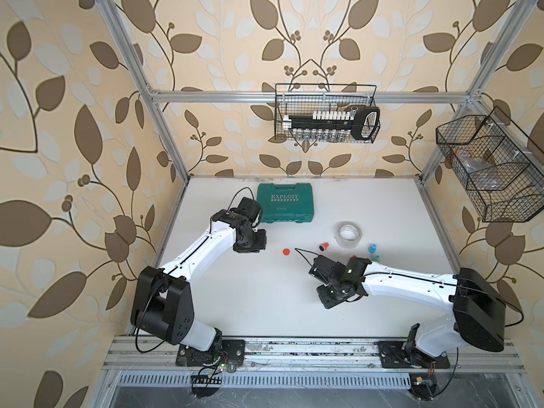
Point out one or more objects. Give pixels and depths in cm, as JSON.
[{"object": "aluminium base rail", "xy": [387, 361], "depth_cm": 74.2}, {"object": "clear tape roll", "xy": [349, 235], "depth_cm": 101.6}]
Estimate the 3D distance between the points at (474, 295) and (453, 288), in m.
0.072
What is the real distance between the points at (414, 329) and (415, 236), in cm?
43.7
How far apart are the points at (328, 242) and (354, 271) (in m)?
0.405
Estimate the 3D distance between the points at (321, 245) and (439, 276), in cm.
51.7
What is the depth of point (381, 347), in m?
0.765
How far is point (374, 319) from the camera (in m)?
0.817
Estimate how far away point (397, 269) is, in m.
0.537
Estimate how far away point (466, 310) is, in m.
0.418
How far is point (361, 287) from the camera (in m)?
0.566
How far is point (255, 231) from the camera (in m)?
0.787
